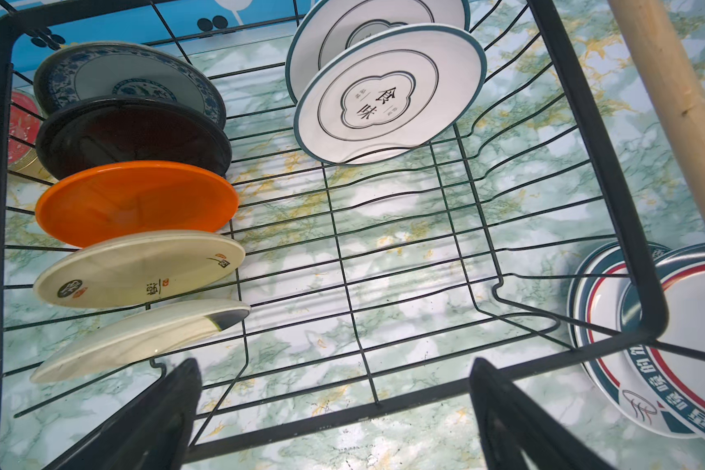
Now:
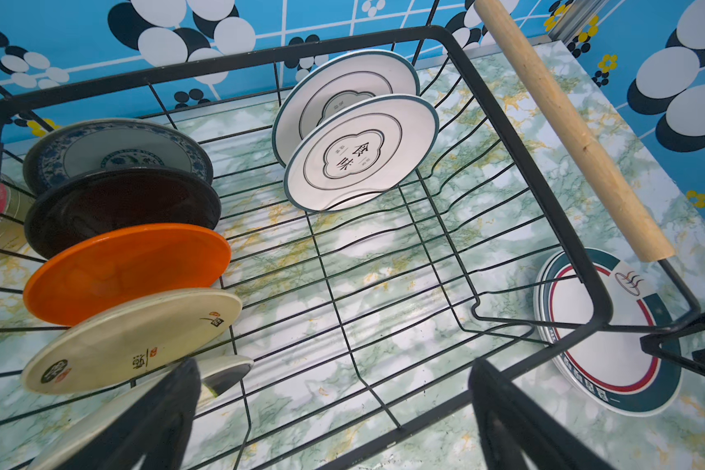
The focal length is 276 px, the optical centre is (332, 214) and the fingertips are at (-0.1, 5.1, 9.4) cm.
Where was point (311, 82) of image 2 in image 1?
[331, 5]
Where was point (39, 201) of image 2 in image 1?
[43, 125]
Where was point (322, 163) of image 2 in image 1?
[339, 109]
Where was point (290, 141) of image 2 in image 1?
[307, 80]
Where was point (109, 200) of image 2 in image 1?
[118, 132]
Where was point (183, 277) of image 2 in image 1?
[193, 216]
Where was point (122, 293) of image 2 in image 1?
[132, 224]
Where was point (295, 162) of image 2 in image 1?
[306, 104]
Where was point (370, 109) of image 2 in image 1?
[398, 43]
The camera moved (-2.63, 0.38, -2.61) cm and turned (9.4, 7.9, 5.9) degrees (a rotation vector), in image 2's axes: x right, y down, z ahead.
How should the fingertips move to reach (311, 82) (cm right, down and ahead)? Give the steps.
Same point in image 1: (331, 5)
Lens distortion: small
With the camera's turn undone = (331, 5) rotated by (-9.4, -7.9, -5.9) degrees = (277, 69)
Parallax in x = 277 - 311 = -34 px
Pixels from centre = 277 - 332 = -55 px
Depth = (focal length × move right - pixels from centre × move ahead) / parallax = (276 × (-2.63) - (-55) × (-2.61)) / (-34) = (-725.88 - 143.55) / (-34) = -869.43 / (-34) = 25.6 cm
Right of the camera ≈ -2.0 cm
Down from the camera ≈ -11.4 cm
Offset = (right, down, depth) - fingertips = (-2.0, -11.4, 25.6) - (-0.1, 5.1, 9.4) = (-1.9, -16.5, 16.2) cm
Between the fingers? no
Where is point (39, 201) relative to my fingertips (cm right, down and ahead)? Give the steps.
Same point in image 1: (43, 125)
Lens distortion: small
With the camera's turn undone = (43, 125) rotated by (-9.4, -7.9, -5.9) degrees = (-45, 198)
Parallax in x = -45 - 39 = -84 px
Pixels from centre = -45 - 332 = -377 px
Depth = (focal length × move right - pixels from centre × move ahead) / parallax = (276 × (-2.63) - (-377) × (-2.61)) / (-84) = (-725.88 - 983.97) / (-84) = -1709.85 / (-84) = 20.4 cm
Right of the camera ≈ -21.8 cm
Down from the camera ≈ -0.9 cm
Offset = (right, down, depth) - fingertips = (-21.8, -0.9, 20.4) - (-0.1, 5.1, 9.4) = (-21.7, -6.0, 11.0) cm
Between the fingers? no
